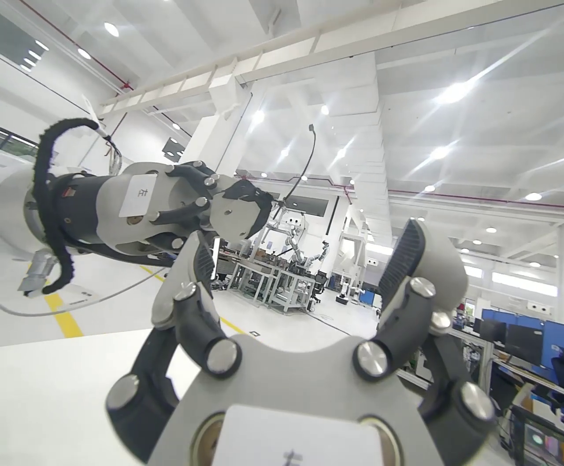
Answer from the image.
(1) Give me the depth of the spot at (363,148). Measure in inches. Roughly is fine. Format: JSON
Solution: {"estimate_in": 192}
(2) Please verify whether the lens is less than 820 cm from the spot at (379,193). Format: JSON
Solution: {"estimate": true}
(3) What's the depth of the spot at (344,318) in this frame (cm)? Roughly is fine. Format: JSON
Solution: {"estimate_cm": 482}
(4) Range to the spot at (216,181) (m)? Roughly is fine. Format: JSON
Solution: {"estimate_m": 0.16}
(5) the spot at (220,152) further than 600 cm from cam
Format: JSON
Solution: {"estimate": false}
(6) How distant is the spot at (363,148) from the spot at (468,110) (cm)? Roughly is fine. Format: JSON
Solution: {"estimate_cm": 198}
